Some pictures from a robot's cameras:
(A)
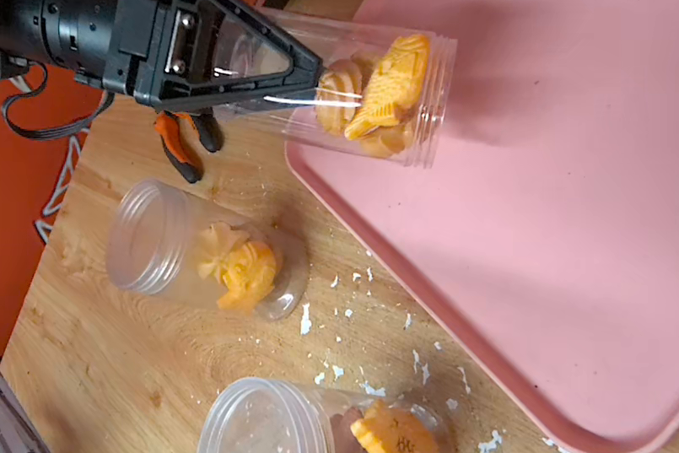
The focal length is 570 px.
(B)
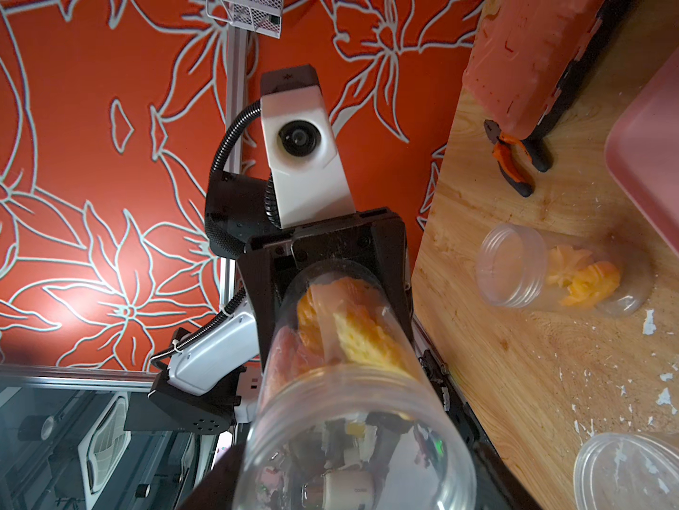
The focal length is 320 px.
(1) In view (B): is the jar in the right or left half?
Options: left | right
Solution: right
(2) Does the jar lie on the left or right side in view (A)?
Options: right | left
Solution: left
